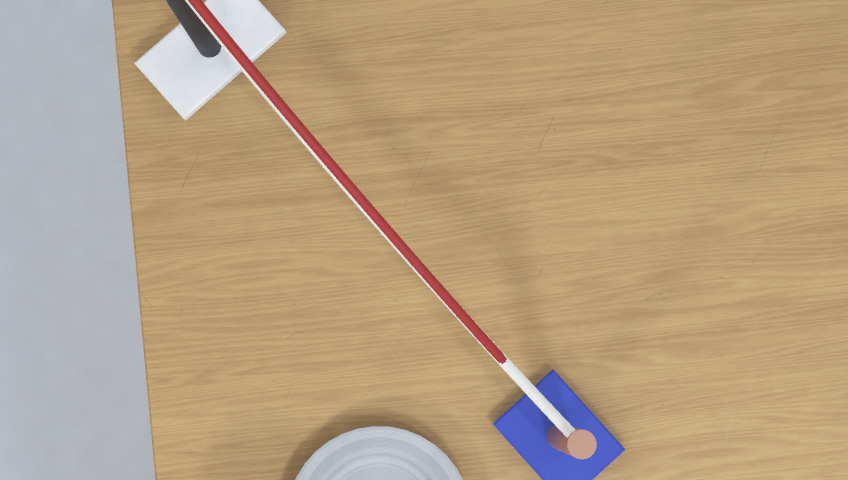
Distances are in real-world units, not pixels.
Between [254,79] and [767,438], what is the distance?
57.9 cm

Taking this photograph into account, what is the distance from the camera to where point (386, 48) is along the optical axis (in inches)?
56.39

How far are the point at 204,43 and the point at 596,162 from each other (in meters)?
0.370

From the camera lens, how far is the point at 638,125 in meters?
1.426

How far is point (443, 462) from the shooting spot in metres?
1.379

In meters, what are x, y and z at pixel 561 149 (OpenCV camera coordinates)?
(0.126, -0.083, 1.424)

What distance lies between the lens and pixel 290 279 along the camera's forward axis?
1412mm

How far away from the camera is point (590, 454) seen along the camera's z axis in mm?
1192

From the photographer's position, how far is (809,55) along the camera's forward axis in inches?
56.43

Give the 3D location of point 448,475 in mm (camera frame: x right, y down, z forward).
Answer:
(22, 209, 1379)

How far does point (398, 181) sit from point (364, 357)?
164mm

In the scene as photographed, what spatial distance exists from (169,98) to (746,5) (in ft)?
1.767

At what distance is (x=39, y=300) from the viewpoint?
2336mm

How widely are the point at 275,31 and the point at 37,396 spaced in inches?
43.03

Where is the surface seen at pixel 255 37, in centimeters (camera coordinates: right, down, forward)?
(-15.4, -18.5, 141.8)

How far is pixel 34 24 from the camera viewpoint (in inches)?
93.56

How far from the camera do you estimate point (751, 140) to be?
4.677ft

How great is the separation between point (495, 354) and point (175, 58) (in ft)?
1.386
